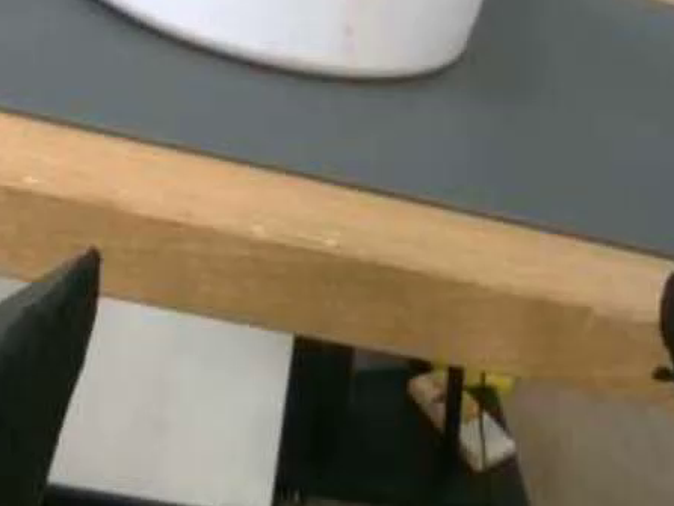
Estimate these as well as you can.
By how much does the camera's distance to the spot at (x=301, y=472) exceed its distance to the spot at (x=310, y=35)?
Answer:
91.1 cm.
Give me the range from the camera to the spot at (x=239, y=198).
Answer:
21.3 cm.
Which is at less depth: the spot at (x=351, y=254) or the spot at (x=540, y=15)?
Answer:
The spot at (x=351, y=254).
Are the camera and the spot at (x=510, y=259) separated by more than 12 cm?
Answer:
Yes.
